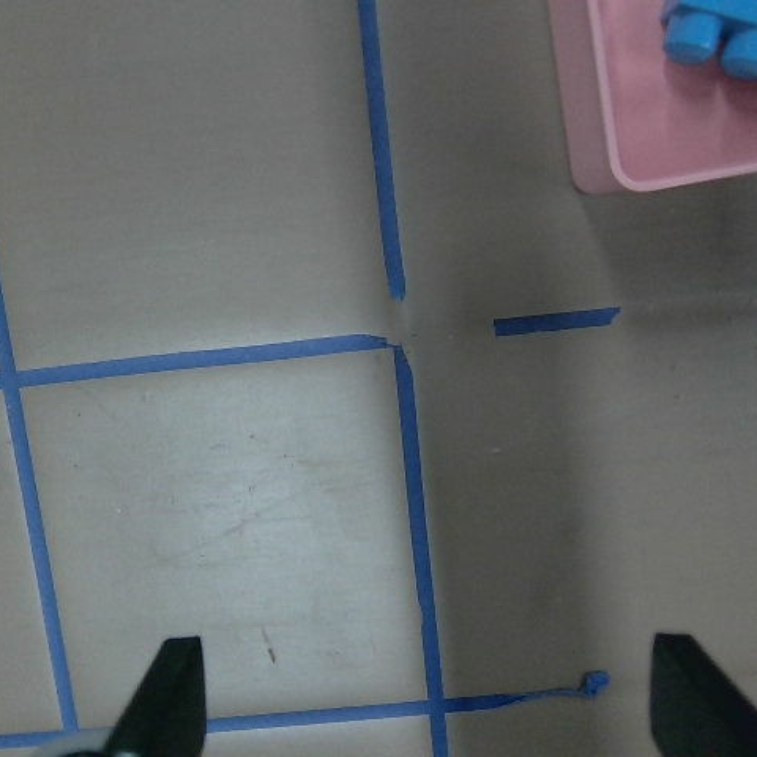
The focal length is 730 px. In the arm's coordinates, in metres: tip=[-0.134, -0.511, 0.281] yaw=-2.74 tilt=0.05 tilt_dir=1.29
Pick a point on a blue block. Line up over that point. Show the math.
Blue block: at (749, 33)
Where the gripper would land: (409, 408)
Gap right in the image ≈ 0.152 m
Gap up in the image ≈ 0.187 m
Image right, in the arm's axes = (cos(yaw), sin(yaw)) = (cos(-2.74), sin(-2.74)) = (-0.920, -0.391)
Image up, in the arm's axes = (-sin(yaw), cos(yaw)) = (0.391, -0.920)
Move = gap right × image right + gap up × image up = 0.152 × (-0.920, -0.391) + 0.187 × (0.391, -0.920) = (-0.067, -0.231) m
Goal = tip + move = (-0.134, -0.511) + (-0.067, -0.231) = (-0.201, -0.742) m
Length of the move = √((-0.067)² + (-0.231)²) = 0.241 m
Lined up before the move (within 0.02 m)? 0.241 ≥ 0.02, so no
